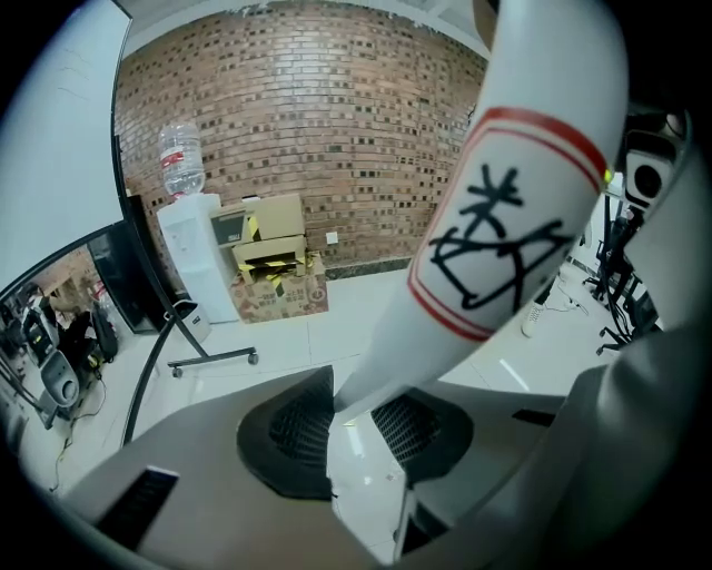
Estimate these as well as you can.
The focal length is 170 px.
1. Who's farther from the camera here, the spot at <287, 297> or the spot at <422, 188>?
The spot at <422, 188>.
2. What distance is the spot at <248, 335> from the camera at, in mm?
976 mm.
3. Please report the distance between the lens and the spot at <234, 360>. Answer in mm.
810 mm.
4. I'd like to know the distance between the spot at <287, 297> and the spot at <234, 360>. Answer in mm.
503 mm.
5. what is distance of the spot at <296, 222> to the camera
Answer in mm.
906 mm.
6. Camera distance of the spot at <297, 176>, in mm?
1066 mm.
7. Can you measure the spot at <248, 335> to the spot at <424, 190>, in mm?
1823 mm.
